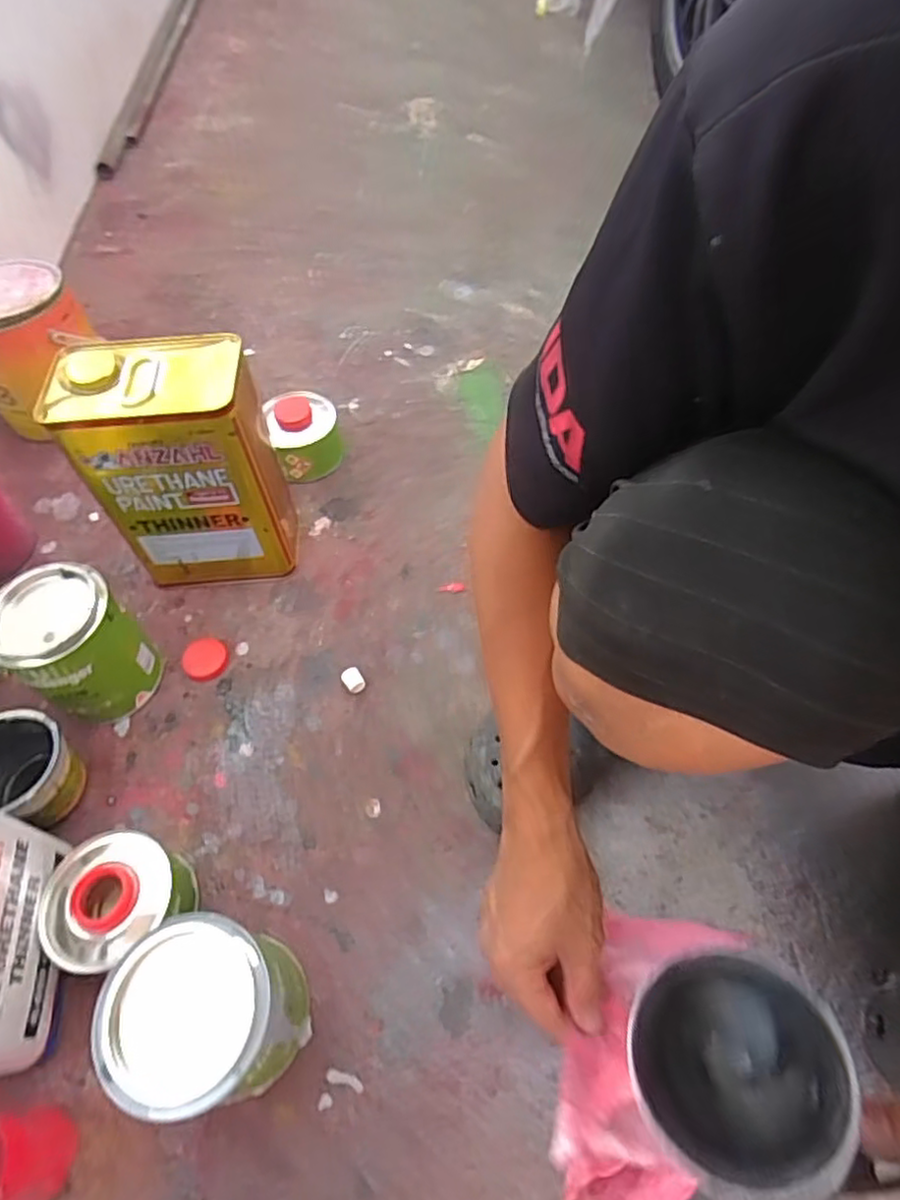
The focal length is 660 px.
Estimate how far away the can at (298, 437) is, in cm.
82.8
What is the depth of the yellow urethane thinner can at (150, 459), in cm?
67.5
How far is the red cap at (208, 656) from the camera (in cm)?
69.5
